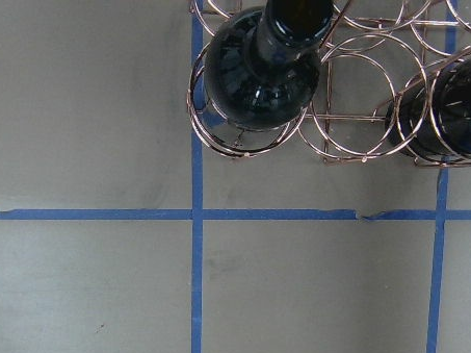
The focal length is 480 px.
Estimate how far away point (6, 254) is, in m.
0.460
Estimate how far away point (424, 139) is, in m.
0.386
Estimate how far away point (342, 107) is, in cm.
45.3
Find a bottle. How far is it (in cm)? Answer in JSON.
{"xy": [261, 59], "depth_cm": 25.0}
